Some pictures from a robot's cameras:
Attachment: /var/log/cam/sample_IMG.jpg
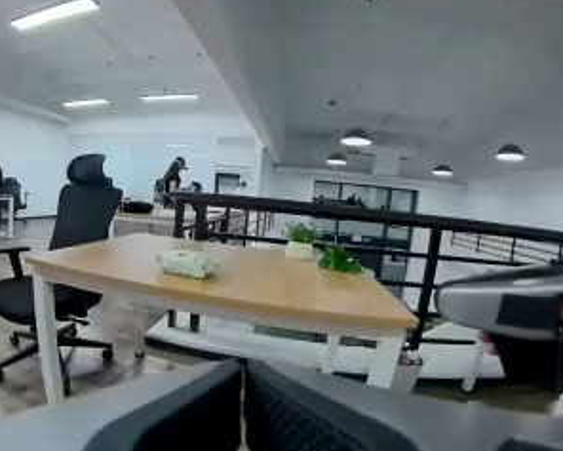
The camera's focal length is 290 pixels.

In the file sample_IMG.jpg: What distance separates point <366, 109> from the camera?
19.0 feet

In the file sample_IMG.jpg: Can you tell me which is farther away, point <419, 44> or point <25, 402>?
Point <419, 44>

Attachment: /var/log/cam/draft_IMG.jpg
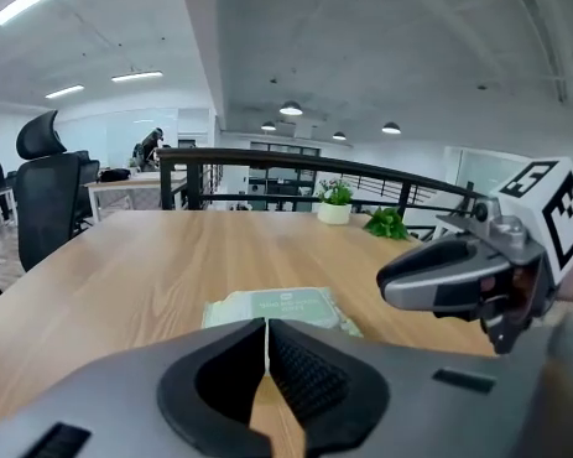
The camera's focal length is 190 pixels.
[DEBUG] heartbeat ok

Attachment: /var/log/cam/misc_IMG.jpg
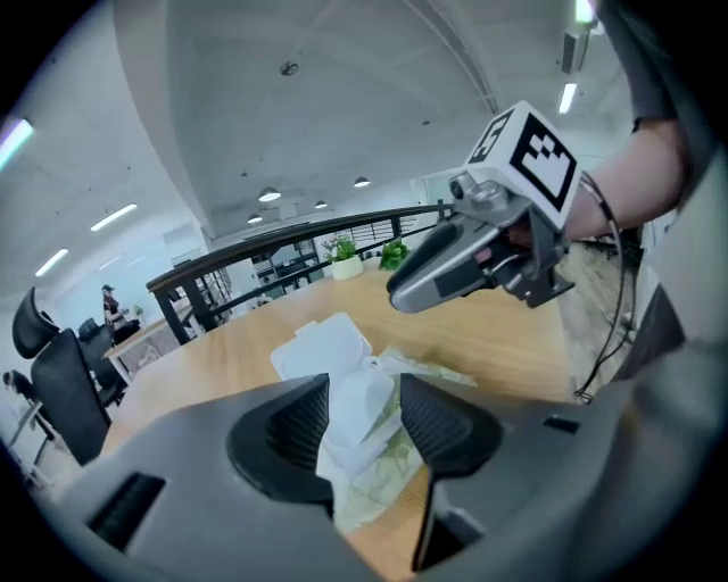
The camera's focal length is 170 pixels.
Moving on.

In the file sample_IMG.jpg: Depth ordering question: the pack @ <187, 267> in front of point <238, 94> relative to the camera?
Yes

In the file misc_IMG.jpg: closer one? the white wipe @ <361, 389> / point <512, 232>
Point <512, 232>

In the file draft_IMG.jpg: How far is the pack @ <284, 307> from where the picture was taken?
0.6 feet

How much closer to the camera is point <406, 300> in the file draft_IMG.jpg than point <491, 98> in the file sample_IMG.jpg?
14.7 feet

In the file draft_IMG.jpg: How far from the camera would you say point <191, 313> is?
0.8 feet

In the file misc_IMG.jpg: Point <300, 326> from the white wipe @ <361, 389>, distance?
1.0 feet

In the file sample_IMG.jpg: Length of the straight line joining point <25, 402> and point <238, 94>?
10.4 feet

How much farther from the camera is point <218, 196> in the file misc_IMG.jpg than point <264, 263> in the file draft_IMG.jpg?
10.6 feet

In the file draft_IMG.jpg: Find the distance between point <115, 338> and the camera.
0.5 feet

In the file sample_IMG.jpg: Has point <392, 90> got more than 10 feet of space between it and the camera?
Yes

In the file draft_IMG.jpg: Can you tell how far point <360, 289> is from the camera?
1.2 feet

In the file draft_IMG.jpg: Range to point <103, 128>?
10.4 feet

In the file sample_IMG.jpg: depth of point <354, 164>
25.4 feet

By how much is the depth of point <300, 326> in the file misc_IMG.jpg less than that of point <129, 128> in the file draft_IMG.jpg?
10.3 feet

